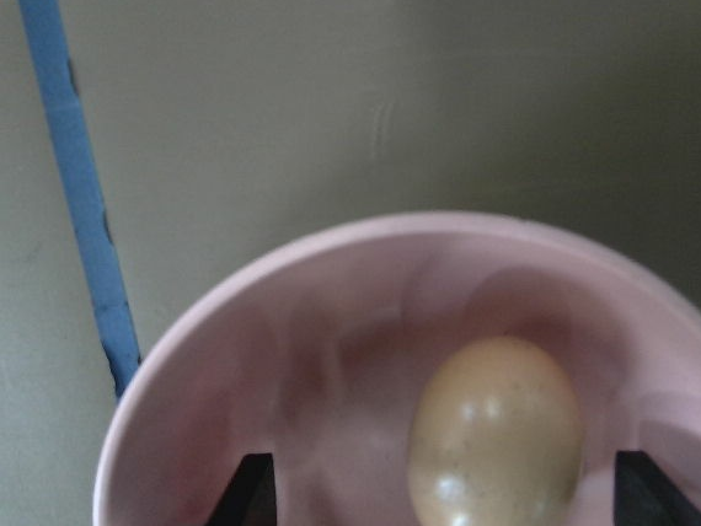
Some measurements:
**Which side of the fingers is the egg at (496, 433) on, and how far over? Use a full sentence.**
Seen from the wrist camera, the egg at (496, 433) is offset from the fingertips by 10 millimeters right.

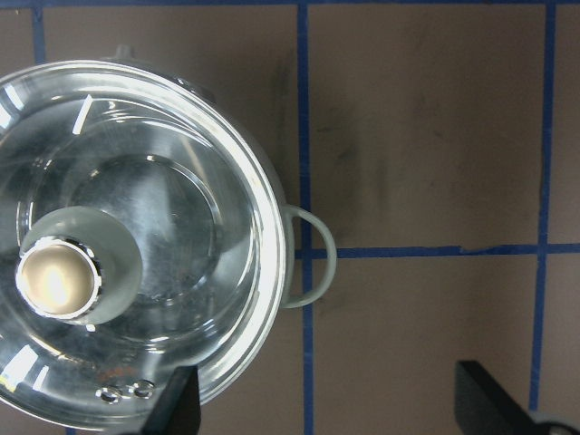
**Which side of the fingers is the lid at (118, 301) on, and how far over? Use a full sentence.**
Seen from the wrist camera, the lid at (118, 301) is offset from the fingertips by 117 millimeters left.

